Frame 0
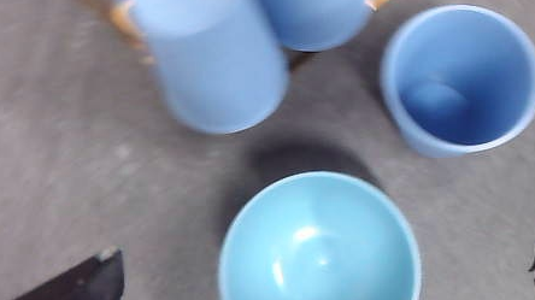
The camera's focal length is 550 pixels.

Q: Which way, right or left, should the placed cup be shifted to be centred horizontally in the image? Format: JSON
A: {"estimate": "left"}
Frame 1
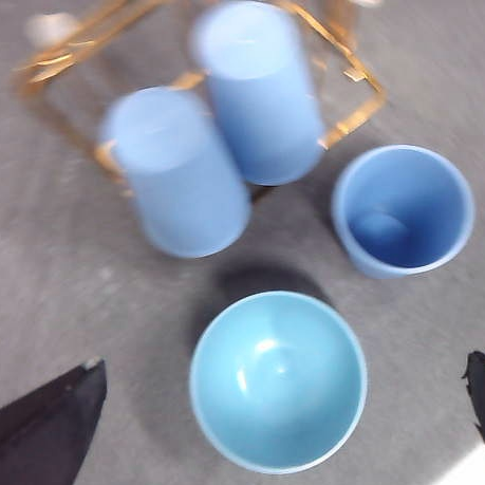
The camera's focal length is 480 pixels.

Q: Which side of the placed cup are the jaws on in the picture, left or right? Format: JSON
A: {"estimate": "left"}
